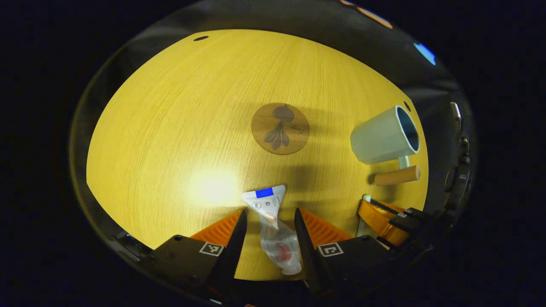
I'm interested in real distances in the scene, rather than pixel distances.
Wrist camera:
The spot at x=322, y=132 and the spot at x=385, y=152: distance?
My estimate is 4 inches.
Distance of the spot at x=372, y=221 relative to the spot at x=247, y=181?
Straight line: 8 inches.
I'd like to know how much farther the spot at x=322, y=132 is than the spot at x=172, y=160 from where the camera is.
About 2 inches.
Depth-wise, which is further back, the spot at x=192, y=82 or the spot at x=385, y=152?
The spot at x=192, y=82, by depth.
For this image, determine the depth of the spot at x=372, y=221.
Close to 6 inches.
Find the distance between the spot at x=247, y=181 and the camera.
Roughly 6 inches from the viewpoint.
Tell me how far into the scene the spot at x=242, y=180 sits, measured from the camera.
6 inches from the camera.
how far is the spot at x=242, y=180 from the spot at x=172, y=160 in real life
Best guess: 4 inches.
